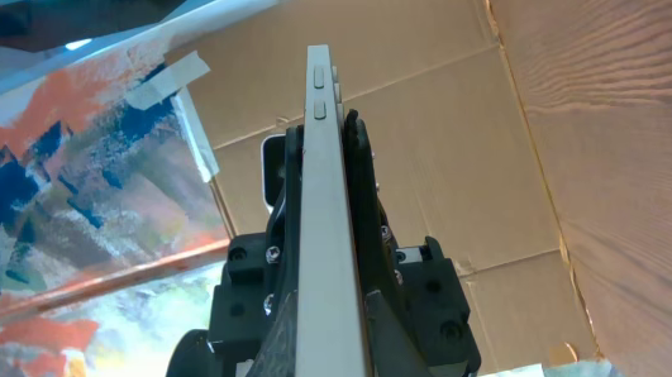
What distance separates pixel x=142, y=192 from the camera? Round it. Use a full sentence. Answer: The distance between the lens and pixel x=142, y=192 is 82 centimeters.
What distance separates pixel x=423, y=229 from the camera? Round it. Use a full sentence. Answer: The distance between the lens and pixel x=423, y=229 is 77 centimeters.
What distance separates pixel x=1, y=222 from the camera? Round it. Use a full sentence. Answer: The distance between the lens and pixel x=1, y=222 is 88 centimeters.
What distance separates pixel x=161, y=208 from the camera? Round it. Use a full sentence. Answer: The distance between the lens and pixel x=161, y=208 is 82 centimeters.
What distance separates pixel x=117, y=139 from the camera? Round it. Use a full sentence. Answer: The distance between the lens and pixel x=117, y=139 is 81 centimeters.
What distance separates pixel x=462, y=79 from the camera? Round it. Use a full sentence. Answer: The distance between the lens and pixel x=462, y=79 is 71 centimeters.
